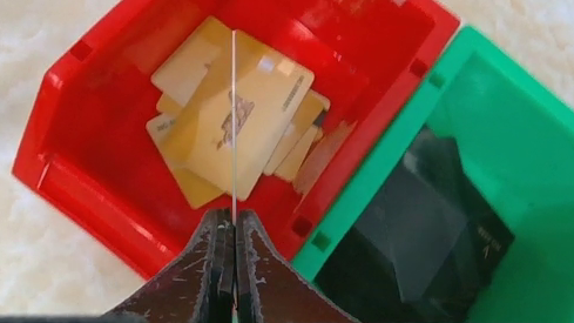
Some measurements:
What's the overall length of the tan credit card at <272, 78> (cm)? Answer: The estimated length of the tan credit card at <272, 78> is 8.4 cm.
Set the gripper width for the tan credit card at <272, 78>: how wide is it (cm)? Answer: The width across the tan credit card at <272, 78> works out to 5.3 cm.
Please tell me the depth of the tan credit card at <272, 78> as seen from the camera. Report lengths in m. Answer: The tan credit card at <272, 78> has a depth from the camera of 0.290 m.
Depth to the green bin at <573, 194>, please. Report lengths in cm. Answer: The range from the camera to the green bin at <573, 194> is 25.8 cm.
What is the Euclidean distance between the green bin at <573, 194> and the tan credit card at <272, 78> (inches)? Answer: As the crow flies, the green bin at <573, 194> to the tan credit card at <272, 78> is 6.6 in.
